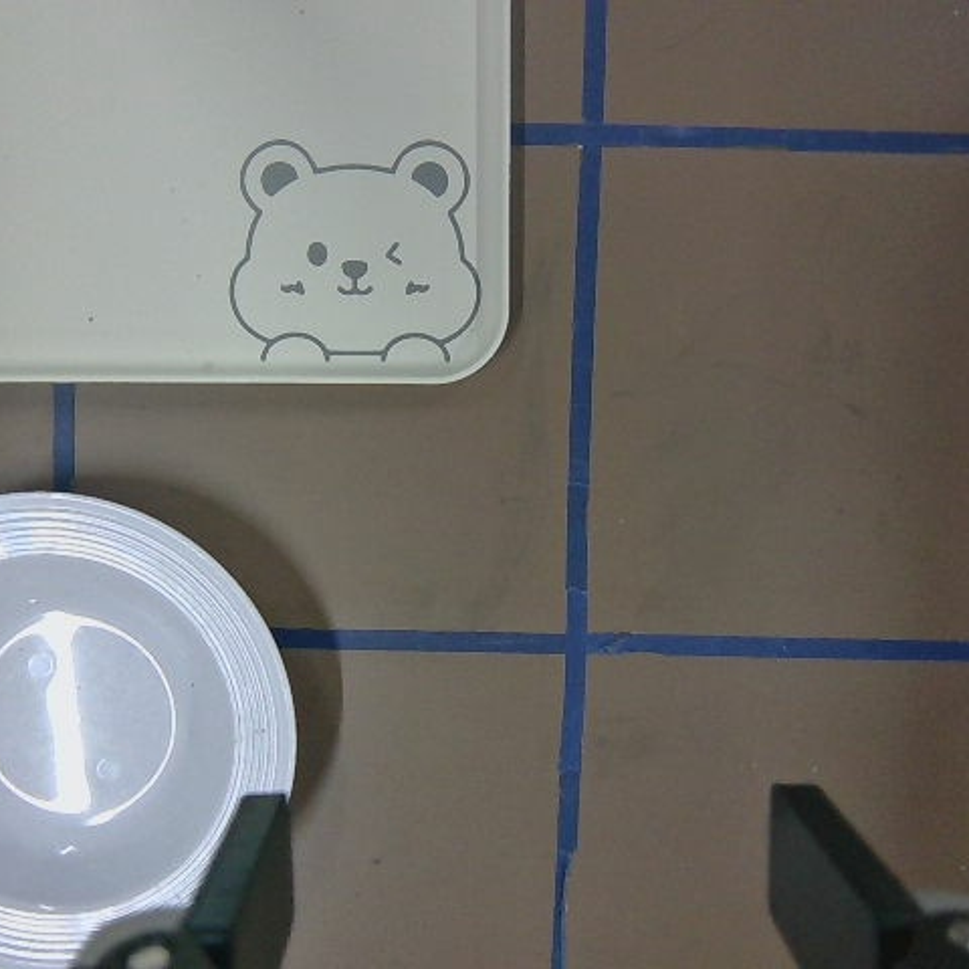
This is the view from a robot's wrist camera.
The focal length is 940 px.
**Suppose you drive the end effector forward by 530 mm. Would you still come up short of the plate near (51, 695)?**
No

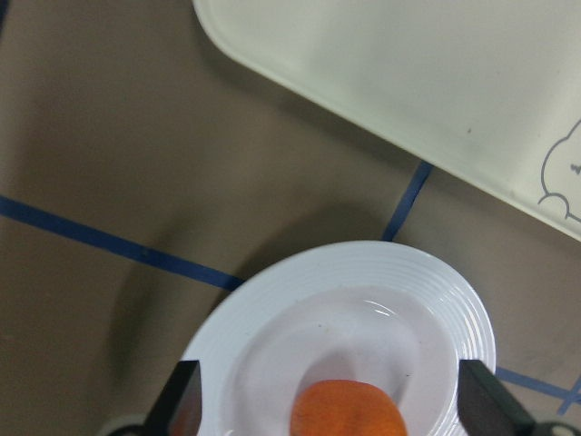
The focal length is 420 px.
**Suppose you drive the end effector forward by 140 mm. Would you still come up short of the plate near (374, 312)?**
No

